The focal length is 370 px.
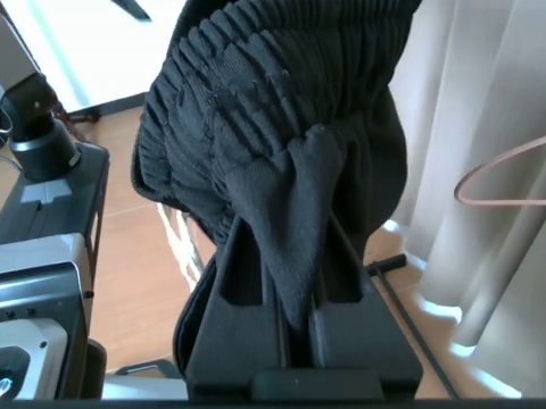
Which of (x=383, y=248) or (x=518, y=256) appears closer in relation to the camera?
(x=518, y=256)

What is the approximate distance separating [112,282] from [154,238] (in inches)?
10.80

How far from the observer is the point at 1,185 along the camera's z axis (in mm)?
2063

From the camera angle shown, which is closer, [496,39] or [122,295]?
[496,39]

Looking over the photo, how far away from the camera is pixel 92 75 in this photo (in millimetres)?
2403

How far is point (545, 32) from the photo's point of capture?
2.085 ft

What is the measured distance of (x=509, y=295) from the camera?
87.6 cm

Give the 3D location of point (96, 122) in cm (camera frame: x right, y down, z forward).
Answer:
(-129.7, -60.2, 257.5)

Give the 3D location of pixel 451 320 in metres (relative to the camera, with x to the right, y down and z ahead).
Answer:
(0.605, 0.400, 1.272)

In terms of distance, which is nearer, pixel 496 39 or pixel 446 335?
pixel 496 39

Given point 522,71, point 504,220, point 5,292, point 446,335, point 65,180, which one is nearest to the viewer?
point 5,292

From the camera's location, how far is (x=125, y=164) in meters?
2.11

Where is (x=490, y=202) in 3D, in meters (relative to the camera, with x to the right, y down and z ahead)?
(0.505, -0.004, 0.873)

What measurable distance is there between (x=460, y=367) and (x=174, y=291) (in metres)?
1.04

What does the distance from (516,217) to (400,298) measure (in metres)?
0.60

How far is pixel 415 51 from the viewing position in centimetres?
101.2

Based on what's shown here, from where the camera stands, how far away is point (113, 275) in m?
1.54

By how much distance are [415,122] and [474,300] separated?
0.54 m

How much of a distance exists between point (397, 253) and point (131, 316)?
1.08m

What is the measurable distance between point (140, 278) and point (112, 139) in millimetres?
1240

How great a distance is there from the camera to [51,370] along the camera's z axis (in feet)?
1.23

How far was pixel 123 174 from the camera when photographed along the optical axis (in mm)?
2043

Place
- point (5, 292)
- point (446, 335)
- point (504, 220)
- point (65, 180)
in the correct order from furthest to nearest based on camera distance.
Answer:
point (446, 335) → point (504, 220) → point (65, 180) → point (5, 292)
